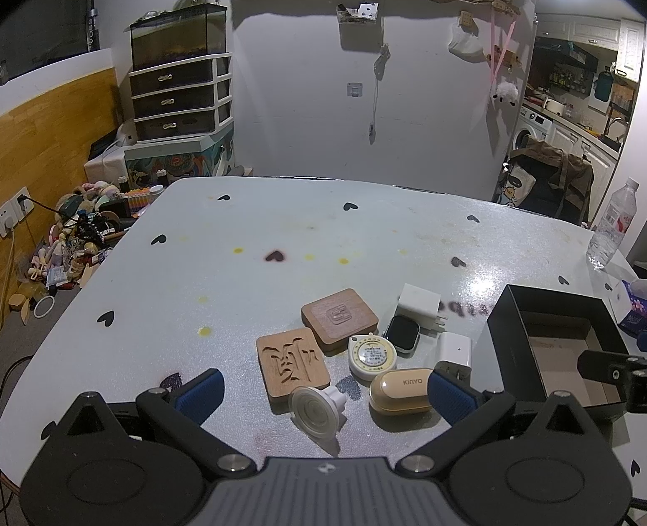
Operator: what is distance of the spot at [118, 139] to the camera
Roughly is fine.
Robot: 987 mm
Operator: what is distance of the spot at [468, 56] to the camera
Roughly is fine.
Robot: 867 mm
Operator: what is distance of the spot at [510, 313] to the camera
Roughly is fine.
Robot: 311 mm
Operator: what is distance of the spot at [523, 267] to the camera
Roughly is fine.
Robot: 472 mm
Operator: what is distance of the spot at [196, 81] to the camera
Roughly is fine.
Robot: 827 mm
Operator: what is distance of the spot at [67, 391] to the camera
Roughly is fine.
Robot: 255 mm
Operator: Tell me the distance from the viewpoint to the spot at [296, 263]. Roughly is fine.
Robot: 446 mm
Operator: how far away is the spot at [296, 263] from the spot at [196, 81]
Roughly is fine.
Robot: 798 mm
